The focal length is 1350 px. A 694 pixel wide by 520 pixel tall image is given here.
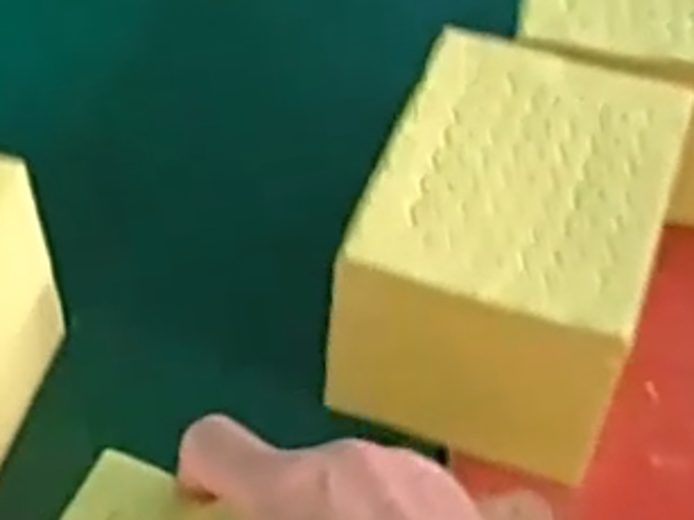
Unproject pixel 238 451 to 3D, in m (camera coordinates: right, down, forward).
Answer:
(-0.035, 0.062, 0.437)

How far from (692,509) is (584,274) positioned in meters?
0.131

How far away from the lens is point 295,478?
413 mm

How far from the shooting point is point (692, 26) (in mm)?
673

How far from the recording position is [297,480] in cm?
41.2

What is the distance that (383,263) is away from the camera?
54.4cm

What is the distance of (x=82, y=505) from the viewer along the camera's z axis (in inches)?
18.18

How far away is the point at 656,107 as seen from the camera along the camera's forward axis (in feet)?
2.043

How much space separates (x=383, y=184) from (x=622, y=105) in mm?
123

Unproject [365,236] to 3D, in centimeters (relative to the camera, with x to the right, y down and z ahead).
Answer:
(0.7, -0.9, 55.4)

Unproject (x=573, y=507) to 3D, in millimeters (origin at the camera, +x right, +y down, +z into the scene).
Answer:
(101, 111, 607)

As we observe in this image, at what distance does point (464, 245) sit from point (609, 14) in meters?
0.182

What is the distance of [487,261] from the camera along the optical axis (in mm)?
555

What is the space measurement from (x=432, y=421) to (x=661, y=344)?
141 millimetres

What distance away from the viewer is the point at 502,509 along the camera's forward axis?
60.2 cm

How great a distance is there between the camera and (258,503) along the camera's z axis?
0.413 m

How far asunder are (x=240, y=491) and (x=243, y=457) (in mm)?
14
